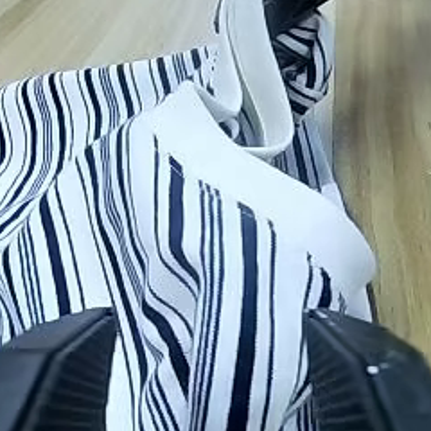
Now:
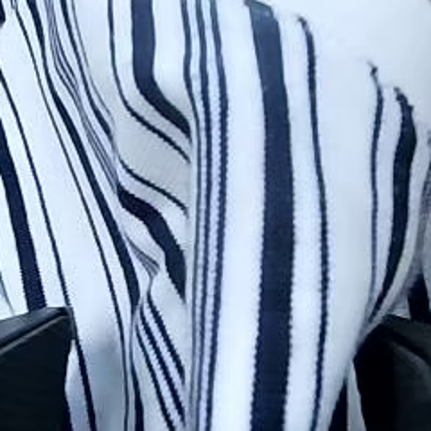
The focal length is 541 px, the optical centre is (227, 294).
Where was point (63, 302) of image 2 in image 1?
hidden
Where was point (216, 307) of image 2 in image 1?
[207, 393]
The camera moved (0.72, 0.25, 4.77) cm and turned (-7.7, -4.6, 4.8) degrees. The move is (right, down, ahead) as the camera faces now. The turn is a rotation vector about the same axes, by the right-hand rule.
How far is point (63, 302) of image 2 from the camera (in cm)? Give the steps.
Match in image 1: hidden, so can't triangulate
Estimated depth ≈ 12.4 cm
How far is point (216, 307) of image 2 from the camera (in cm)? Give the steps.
Match in image 1: (207, 393)
Lens distortion: small
With the camera's turn undone = (207, 393) rotated by (7.7, 4.6, -4.8) degrees = (256, 319)
Disparity in x = 256 - 216 = 40 px
Pixels from centre = 256 - 227 = 29 px
Depth = (focal length · move right - pixels from centre · move ahead) / disparity = (541 · 0.72 - 29 · 4.77) / 40 = (389.52 - 138.33) / 40 = 251.19 / 40 = 6.3 cm
